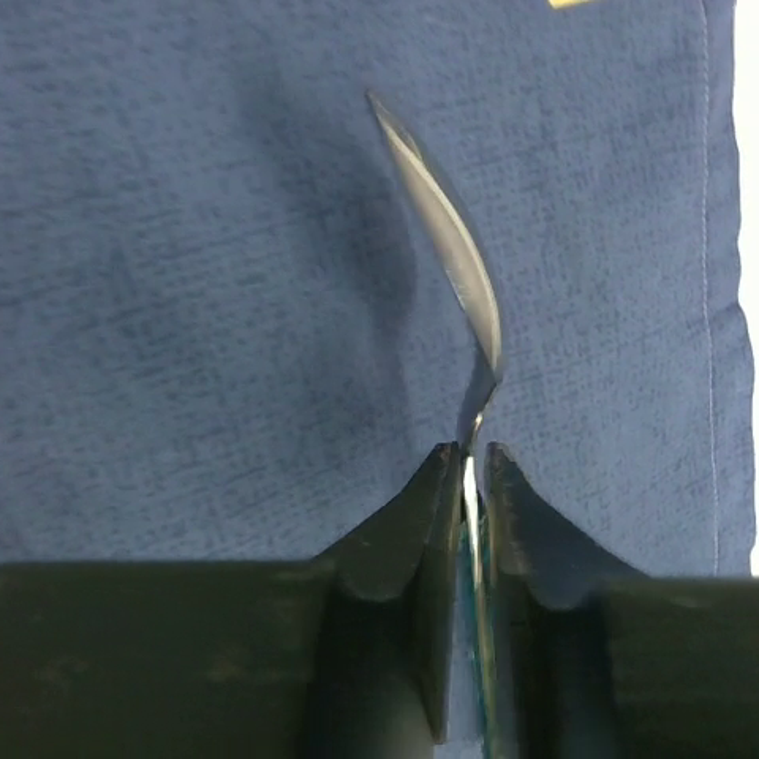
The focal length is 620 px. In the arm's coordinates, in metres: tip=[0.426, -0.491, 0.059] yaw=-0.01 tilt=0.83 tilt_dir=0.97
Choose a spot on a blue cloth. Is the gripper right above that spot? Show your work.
Blue cloth: at (214, 354)
Going straight down, the gripper lands at: (423, 432)
Error right in the image: about -0.052 m
Error up in the image: about 0.026 m
Image right, in the arm's axes = (cos(yaw), sin(yaw)) = (cos(-0.01), sin(-0.01)) = (1.000, -0.010)
Image up, in the arm's axes = (-sin(yaw), cos(yaw)) = (0.010, 1.000)
Move = error right * image right + error up * image up = -0.052 * (1.000, -0.010) + 0.026 * (0.010, 1.000) = (-0.052, 0.027) m
Target = tip + move = (0.426, -0.491) + (-0.052, 0.027) = (0.374, -0.464) m
Distance to move = sqrt((-0.052)^2 + 0.027^2) = 0.059 m
Lined up (within 0.02 m)? 0.059 >= 0.02, so no
